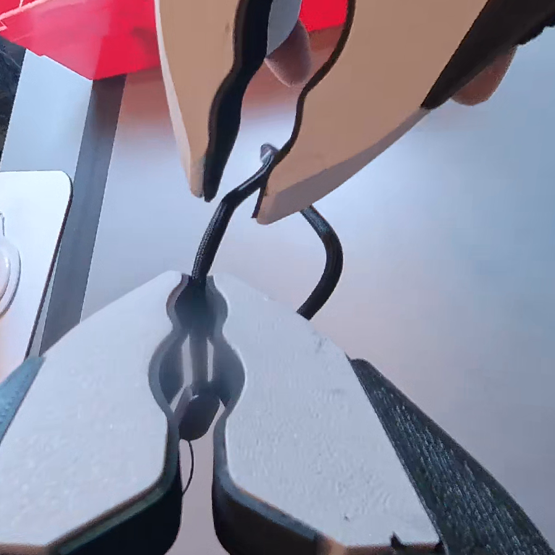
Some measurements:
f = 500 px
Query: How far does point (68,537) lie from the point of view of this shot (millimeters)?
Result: ~58 millimeters
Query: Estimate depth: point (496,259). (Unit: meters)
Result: ~0.248 meters
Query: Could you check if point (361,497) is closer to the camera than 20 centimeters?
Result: Yes
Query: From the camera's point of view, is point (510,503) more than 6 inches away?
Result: No
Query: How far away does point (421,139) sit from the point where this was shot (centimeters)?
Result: ~28.2 centimeters
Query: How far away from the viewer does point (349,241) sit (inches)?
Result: ~11.3 inches
